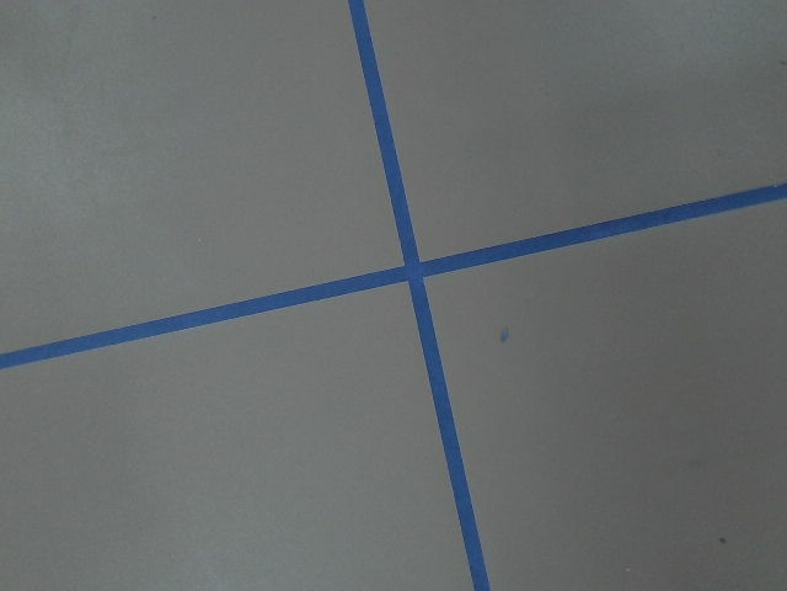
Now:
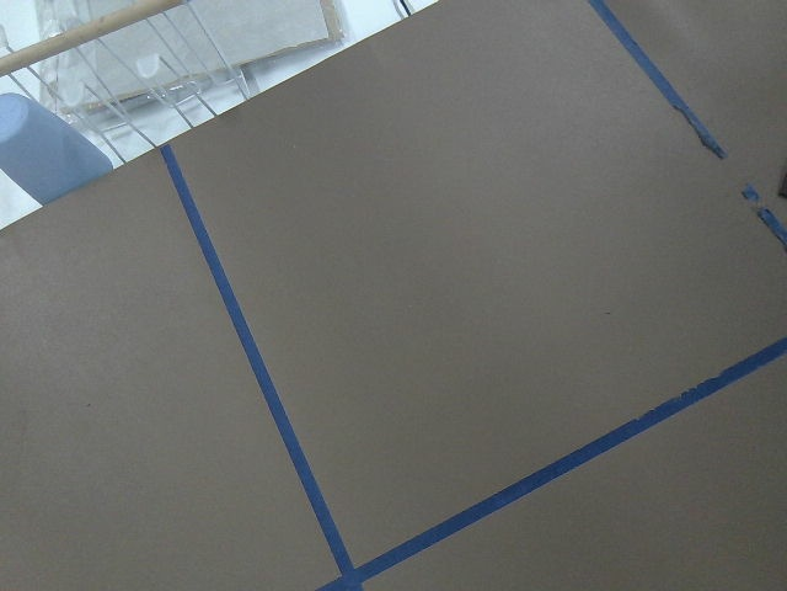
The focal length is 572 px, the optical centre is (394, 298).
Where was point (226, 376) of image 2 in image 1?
[321, 24]
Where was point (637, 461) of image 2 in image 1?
[760, 229]
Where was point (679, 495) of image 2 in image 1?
out of view
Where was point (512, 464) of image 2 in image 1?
[621, 199]
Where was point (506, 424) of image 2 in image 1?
[628, 155]
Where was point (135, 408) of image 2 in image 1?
[209, 35]
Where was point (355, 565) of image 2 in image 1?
[422, 259]
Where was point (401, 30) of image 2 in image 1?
out of view
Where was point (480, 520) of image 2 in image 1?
[569, 246]
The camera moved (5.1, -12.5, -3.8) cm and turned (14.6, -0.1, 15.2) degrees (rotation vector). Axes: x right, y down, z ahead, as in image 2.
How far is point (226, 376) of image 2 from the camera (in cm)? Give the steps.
Match in image 1: (321, 24)
Lens distortion: small
Corrected for the turn = (321, 24) rotated by (-14.6, 0.1, -15.2) degrees = (282, 211)
Parallax in y = 211 - 376 = -165 px
Pixels from centre = 211 - 298 = -87 px
Depth = (focal length * move down - pixels from centre * move ahead) / parallax = (572 * (-12.5) - (-87) * (-3.8)) / (-165) = (-7150 - 330.6) / (-165) = -7480.6 / (-165) = 45.3 cm
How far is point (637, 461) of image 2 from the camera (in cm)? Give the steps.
Match in image 1: (760, 229)
Lens distortion: small
Corrected for the turn = (760, 229) rotated by (-14.6, 0.1, -15.2) degrees = (743, 281)
Parallax in y = 281 - 461 = -180 px
Pixels from centre = 281 - 298 = -17 px
Depth = (focal length * move down - pixels from centre * move ahead) / parallax = (572 * (-12.5) - (-17) * (-3.8)) / (-180) = (-7150 - 64.6) / (-180) = -7214.6 / (-180) = 40.1 cm
